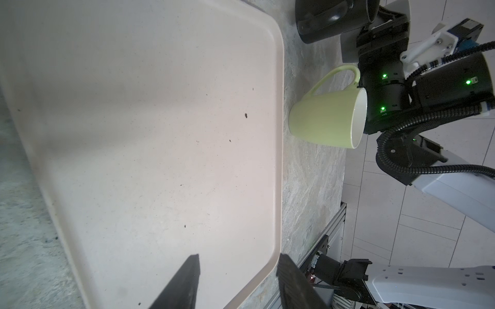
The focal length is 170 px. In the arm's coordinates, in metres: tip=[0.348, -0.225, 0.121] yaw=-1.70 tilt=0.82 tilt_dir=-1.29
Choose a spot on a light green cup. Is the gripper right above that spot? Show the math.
Light green cup: pixel (327, 118)
Spot straight below the gripper: (159, 206)
Gap right in the image ≈ 0.223 m
Gap up in the image ≈ 0.086 m
Image right, in the arm's axes = (cos(yaw), sin(yaw)) = (cos(-1.70), sin(-1.70)) = (-0.129, -0.992)
Image up, in the arm's axes = (-sin(yaw), cos(yaw)) = (0.992, -0.129)
Move = gap right · image right + gap up · image up = 0.223 · (-0.129, -0.992) + 0.086 · (0.992, -0.129) = (0.057, -0.232) m
Target = tip + move = (0.348, -0.225) + (0.057, -0.232) = (0.405, -0.457) m
Length of the move = √(0.057² + (-0.232)²) = 0.239 m
Lined up (within 0.02 m)? 0.239 ≥ 0.02, so no
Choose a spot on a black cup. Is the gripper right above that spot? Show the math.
Black cup: pixel (325, 18)
Spot straight below the gripper: (159, 206)
Gap right in the image ≈ 0.227 m
Gap up in the image ≈ 0.219 m
Image right, in the arm's axes = (cos(yaw), sin(yaw)) = (cos(-1.70), sin(-1.70)) = (-0.129, -0.992)
Image up, in the arm's axes = (-sin(yaw), cos(yaw)) = (0.992, -0.129)
Move = gap right · image right + gap up · image up = 0.227 · (-0.129, -0.992) + 0.219 · (0.992, -0.129) = (0.188, -0.253) m
Target = tip + move = (0.348, -0.225) + (0.188, -0.253) = (0.536, -0.478) m
Length of the move = √(0.188² + (-0.253)²) = 0.315 m
Lined up (within 0.02 m)? 0.315 ≥ 0.02, so no
